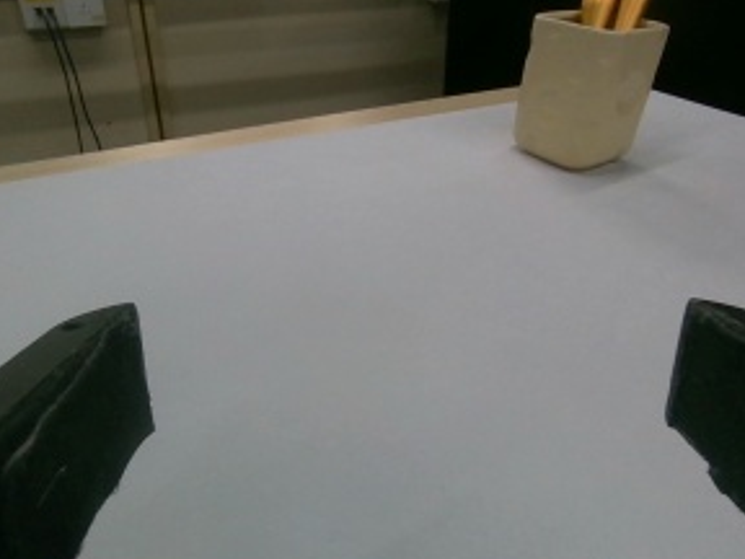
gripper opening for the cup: 0.096 metres
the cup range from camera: 0.414 metres
